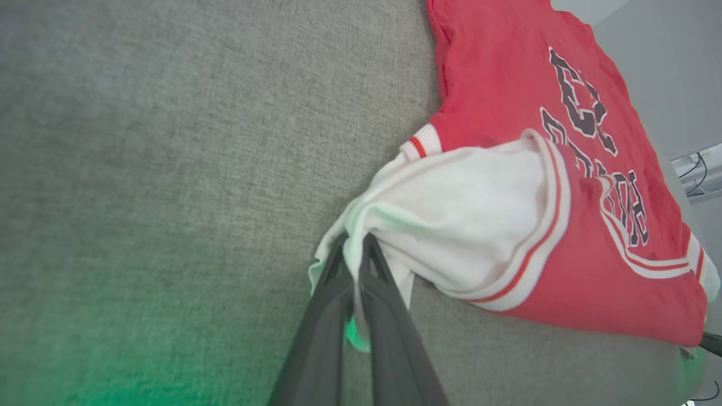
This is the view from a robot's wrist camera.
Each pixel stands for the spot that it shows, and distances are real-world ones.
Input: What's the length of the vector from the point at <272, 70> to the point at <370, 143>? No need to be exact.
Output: 42 mm.
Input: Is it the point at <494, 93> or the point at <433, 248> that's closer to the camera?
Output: The point at <433, 248>.
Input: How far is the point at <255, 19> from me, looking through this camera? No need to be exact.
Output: 96 mm.
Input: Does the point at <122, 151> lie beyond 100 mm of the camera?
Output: No.
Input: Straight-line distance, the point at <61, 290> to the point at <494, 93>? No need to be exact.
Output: 179 mm.
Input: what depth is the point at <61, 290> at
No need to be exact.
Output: 60 mm.
